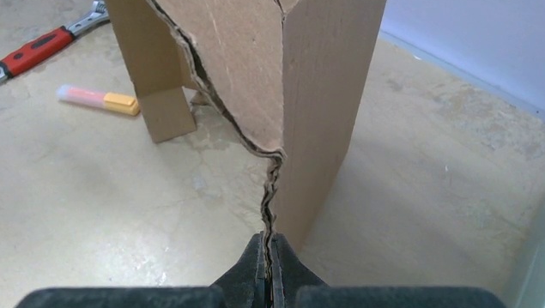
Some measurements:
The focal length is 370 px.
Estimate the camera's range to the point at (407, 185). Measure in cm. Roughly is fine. ~41 centimetres
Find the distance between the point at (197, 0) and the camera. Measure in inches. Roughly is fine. ~5 inches
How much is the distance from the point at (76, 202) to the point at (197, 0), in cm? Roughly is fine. ~35 centimetres
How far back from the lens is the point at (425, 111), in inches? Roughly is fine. ~19 inches
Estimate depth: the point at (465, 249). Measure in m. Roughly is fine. ~0.37 metres
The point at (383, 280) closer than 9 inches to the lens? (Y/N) N
